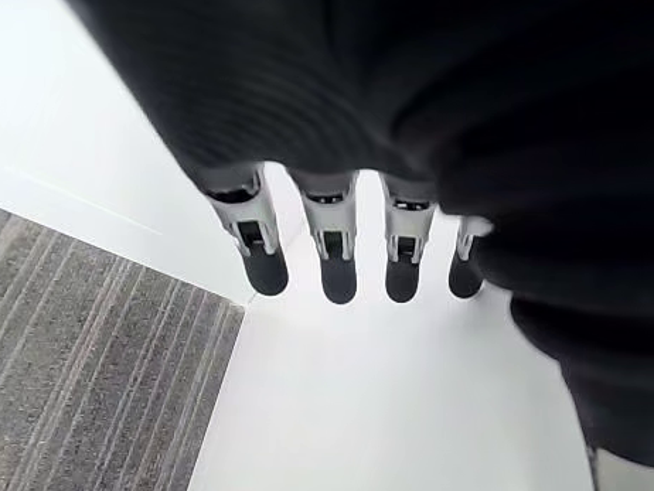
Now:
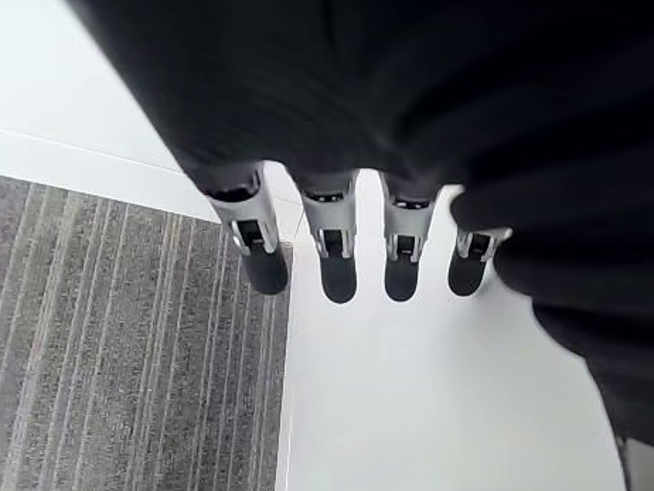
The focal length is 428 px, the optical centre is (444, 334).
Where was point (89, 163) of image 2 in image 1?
[45, 195]
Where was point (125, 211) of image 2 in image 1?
[69, 246]
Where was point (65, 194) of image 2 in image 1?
[8, 217]
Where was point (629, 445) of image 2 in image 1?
on the gripper
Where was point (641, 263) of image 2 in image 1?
on the gripper
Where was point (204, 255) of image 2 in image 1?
[145, 305]
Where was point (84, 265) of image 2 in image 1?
[5, 294]
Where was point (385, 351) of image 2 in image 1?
[321, 472]
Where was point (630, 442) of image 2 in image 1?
on the gripper
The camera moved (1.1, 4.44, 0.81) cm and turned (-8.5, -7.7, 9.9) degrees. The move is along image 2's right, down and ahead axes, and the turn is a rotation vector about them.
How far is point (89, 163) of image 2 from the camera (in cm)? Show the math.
In image 1: (45, 195)
Lens distortion: small
With the camera's turn undone = (45, 195) rotated by (8.5, 7.7, -9.9) degrees = (105, 204)
Parallax in y = 204 - 163 = 41 px
Pixels from centre = 204 - 334 = -130 px
Depth = (focal length * move down - pixels from centre * move ahead) / parallax = (428 * 4.44 - (-130) * 0.81) / 41 = (1900.32 - (-105.3)) / 41 = 2005.62 / 41 = 48.9 cm
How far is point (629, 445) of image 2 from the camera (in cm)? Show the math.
In image 1: it moves with the camera, so can't triangulate
Estimated depth ~ 7.6 cm
